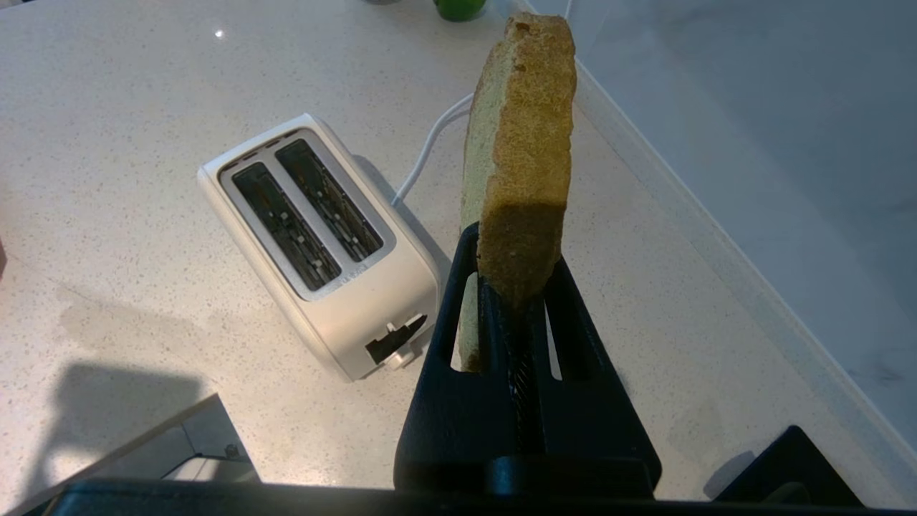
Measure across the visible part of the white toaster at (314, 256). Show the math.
True size ≈ 12.1 cm
Endpoints: (268, 289), (389, 206)
Size in pixels = sqrt((389 - 268)^2 + (289 - 206)^2) = 147 px
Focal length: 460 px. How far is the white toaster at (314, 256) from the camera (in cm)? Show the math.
Depth = focal length * true size / size in pixels = 460 * 12.1 / 147 = 37.9 cm
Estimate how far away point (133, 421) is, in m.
0.460
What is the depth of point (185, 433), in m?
0.464
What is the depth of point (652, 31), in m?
0.540
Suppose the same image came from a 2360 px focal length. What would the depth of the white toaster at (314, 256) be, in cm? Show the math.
Depth = focal length * true size / size in pixels = 2360 * 12.1 / 147 = 194.3 cm
